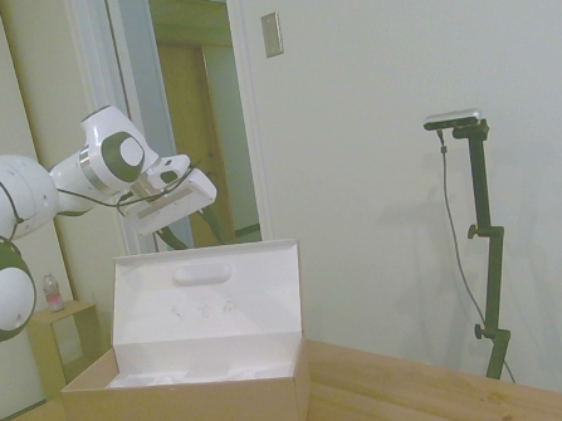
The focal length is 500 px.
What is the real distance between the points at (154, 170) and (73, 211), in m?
0.163
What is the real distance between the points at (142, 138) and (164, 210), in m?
0.148
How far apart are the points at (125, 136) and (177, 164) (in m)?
0.114
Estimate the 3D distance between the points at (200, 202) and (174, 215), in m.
0.067
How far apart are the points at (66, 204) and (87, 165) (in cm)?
8.6
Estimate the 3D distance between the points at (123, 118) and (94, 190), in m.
0.152
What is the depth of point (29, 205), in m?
0.632
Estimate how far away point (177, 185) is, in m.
0.958
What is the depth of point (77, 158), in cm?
84.4
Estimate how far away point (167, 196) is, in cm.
98.9
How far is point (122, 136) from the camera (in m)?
0.860
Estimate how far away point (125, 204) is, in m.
1.022
